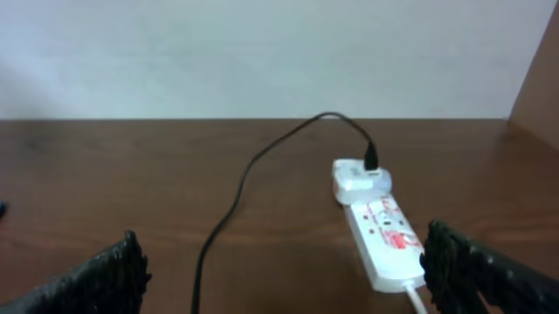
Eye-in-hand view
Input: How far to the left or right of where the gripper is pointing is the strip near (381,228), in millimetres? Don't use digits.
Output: right one hundred fifteen millimetres
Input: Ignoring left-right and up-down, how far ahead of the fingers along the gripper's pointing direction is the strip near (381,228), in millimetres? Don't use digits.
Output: one hundred eighty-two millimetres
